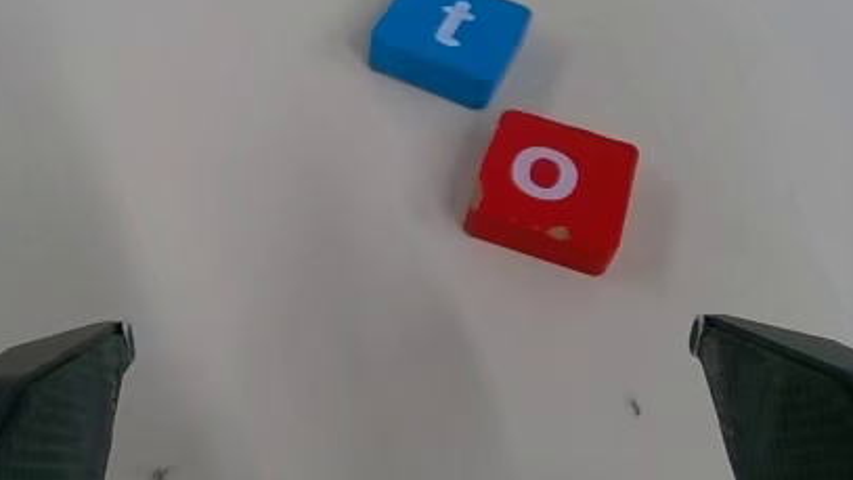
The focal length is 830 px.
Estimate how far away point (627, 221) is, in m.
0.191
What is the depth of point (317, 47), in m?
0.214
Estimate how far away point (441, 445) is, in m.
0.159
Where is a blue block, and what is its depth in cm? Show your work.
Location: (445, 38)
Edges: (387, 13), (509, 61)
Apparent span = √((509 - 387)² + (61 - 13)²) = 131 px
Real span ≈ 3.3 cm
Depth = focal length · real span / apparent span = 830 · 3.3 / 131 = 20.9 cm
